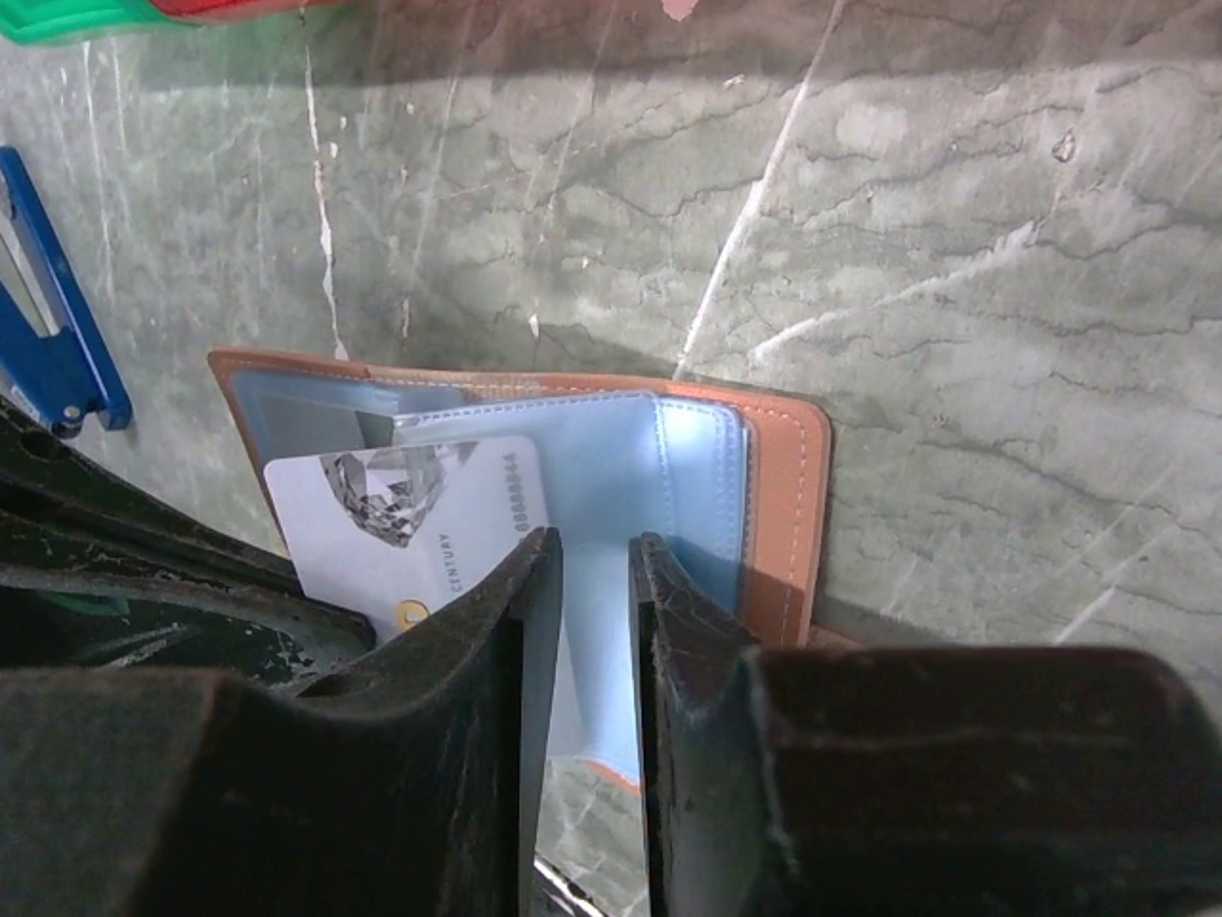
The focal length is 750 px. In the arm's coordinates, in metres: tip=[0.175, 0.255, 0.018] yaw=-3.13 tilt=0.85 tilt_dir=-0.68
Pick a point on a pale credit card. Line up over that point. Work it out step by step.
Pale credit card: pixel (392, 530)
Where the gripper would land: (614, 535)
Error right in the picture ~ -0.033 m
Error up in the picture ~ 0.000 m
Picture right, in the arm's axes = (cos(yaw), sin(yaw)) = (cos(-3.13), sin(-3.13)) = (-1.000, -0.012)
Picture up, in the arm's axes = (-sin(yaw), cos(yaw)) = (0.012, -1.000)
Move = error right * picture right + error up * picture up = -0.033 * (-1.000, -0.012) + 0.000 * (0.012, -1.000) = (0.033, 0.000) m
Goal = tip + move = (0.175, 0.255) + (0.033, 0.000) = (0.208, 0.255) m
Length of the move = sqrt(0.033**2 + 0.000**2) = 0.033 m
Lined up already (within 0.02 m)? 0.033 >= 0.02, so no
